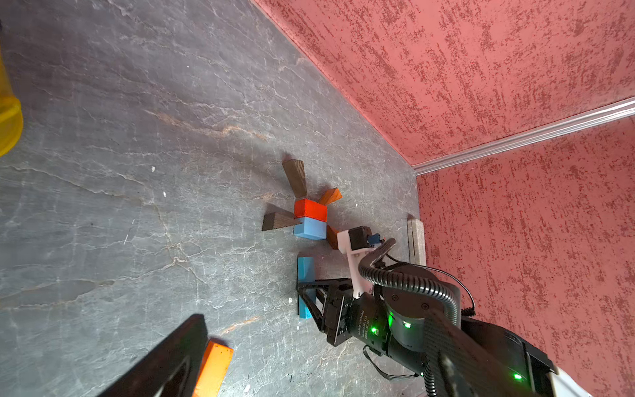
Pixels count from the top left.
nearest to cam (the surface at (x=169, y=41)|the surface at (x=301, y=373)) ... surface at (x=169, y=41)
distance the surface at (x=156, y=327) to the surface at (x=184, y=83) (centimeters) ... 28.0
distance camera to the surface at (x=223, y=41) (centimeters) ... 36.2
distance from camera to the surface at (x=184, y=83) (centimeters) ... 30.2
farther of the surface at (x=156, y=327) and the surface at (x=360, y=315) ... surface at (x=360, y=315)
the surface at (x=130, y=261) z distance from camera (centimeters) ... 22.7
